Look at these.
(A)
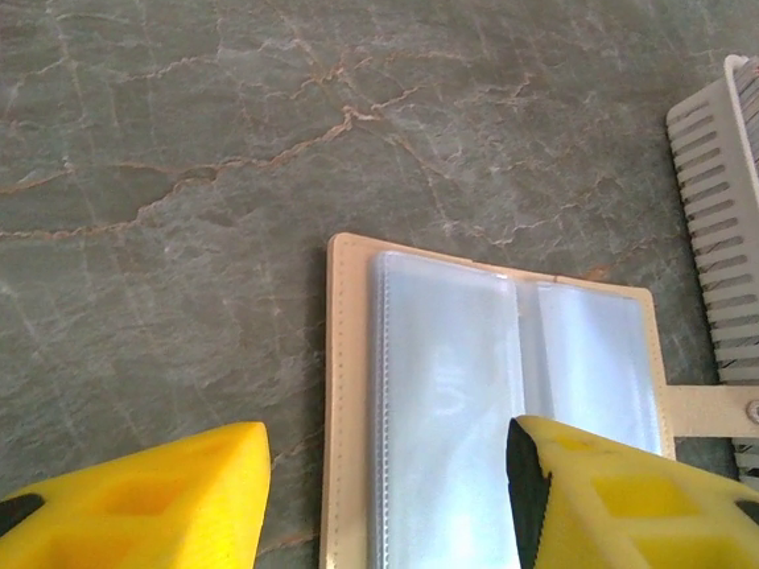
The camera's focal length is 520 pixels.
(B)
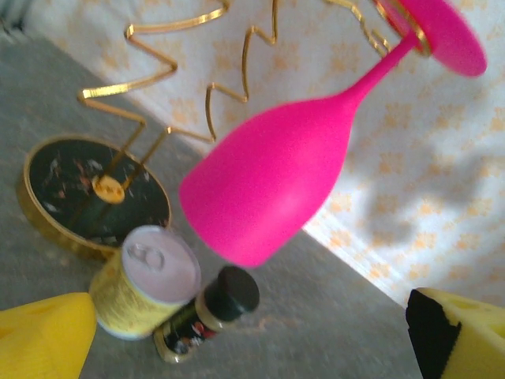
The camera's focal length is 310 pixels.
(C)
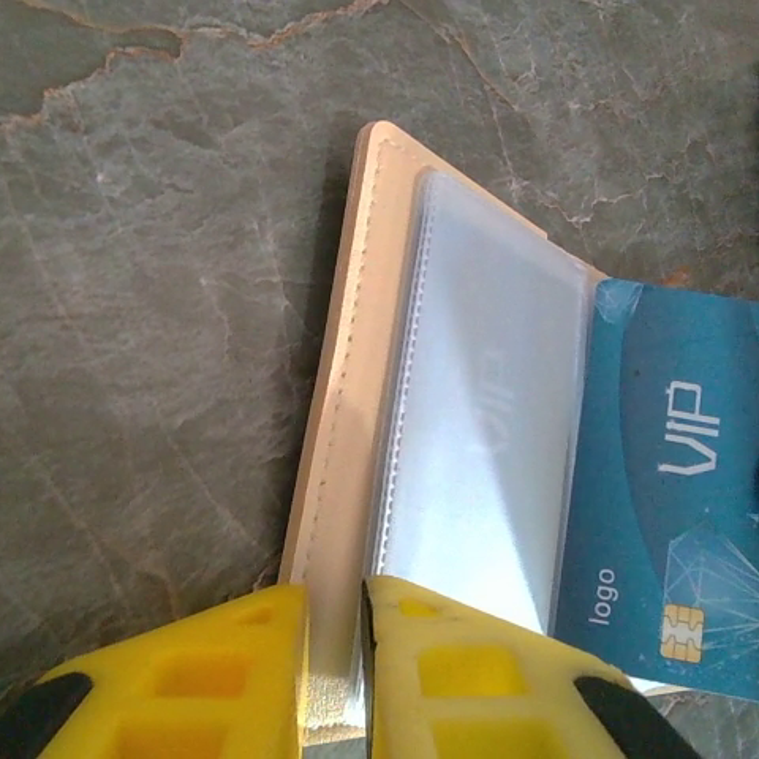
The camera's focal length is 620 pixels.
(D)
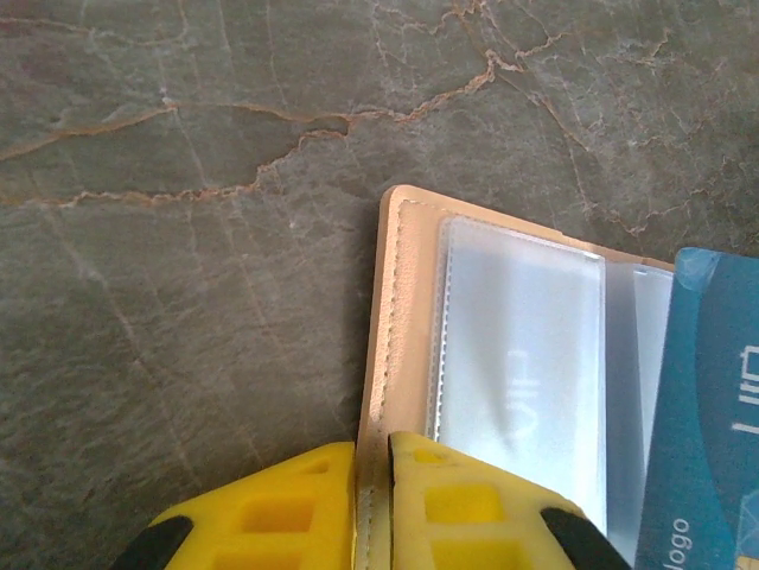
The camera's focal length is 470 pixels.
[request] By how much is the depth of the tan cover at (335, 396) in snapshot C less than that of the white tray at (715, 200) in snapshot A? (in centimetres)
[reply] 16.4 cm
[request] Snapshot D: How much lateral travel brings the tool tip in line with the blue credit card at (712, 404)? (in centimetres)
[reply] Right 7.8 cm
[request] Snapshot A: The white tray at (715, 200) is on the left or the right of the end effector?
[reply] Right
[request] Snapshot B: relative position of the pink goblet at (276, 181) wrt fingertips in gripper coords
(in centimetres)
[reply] Right 1.3 cm, up 0.1 cm, forward 8.8 cm
